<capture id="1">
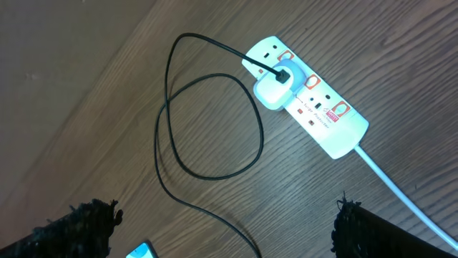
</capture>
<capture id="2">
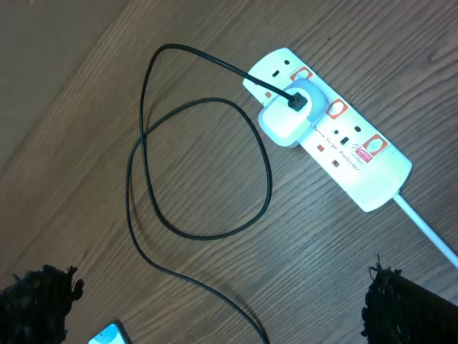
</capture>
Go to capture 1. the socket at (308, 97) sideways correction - 11.2 centimeters right.
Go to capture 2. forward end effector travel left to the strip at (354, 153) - 22.3 centimeters.
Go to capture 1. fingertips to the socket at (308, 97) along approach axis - 24.3 centimeters.
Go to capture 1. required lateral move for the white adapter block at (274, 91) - Right.
